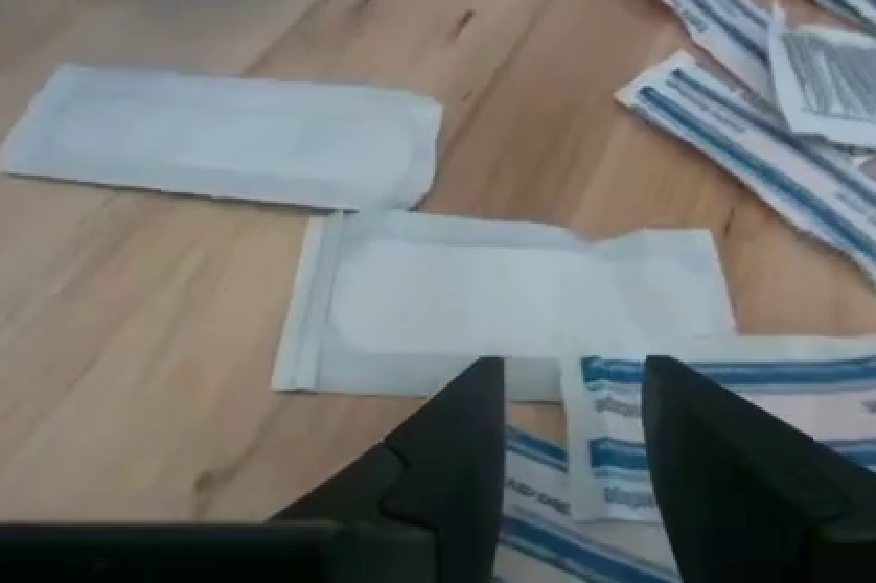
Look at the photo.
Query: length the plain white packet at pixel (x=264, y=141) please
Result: I'd put the plain white packet at pixel (x=264, y=141) at 3.6 in.
